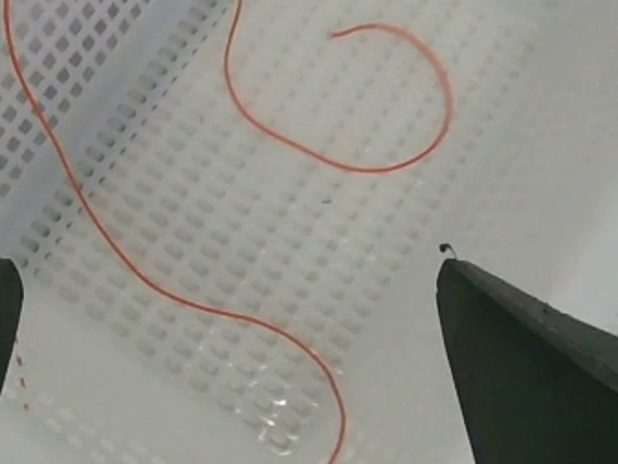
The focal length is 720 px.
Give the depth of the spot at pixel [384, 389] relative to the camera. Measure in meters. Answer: 0.34
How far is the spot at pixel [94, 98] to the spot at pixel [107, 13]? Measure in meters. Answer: 0.04
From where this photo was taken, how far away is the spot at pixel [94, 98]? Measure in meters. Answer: 0.36
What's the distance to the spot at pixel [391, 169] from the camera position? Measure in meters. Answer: 0.38
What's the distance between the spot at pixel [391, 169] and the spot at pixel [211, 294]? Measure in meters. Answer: 0.11
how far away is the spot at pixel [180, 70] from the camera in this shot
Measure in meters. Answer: 0.38
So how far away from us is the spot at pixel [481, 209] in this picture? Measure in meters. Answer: 0.36
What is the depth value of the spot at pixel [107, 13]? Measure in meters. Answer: 0.34
